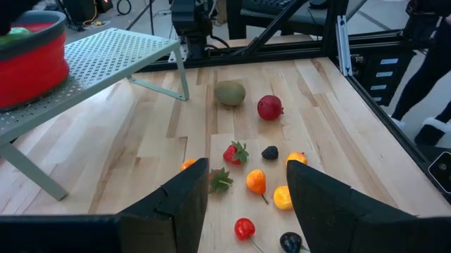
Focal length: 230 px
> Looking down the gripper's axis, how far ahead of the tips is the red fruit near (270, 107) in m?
0.315 metres
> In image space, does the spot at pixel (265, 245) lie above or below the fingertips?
below
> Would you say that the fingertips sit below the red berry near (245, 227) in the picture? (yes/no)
no
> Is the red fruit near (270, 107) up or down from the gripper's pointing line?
down
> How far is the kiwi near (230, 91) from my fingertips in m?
0.369 metres
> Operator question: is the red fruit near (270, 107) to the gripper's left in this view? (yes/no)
no
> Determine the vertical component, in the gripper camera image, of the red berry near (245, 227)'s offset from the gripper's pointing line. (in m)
0.150 metres down
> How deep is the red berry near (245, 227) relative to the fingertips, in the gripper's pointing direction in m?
0.120 metres
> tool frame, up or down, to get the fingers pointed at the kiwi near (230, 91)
down
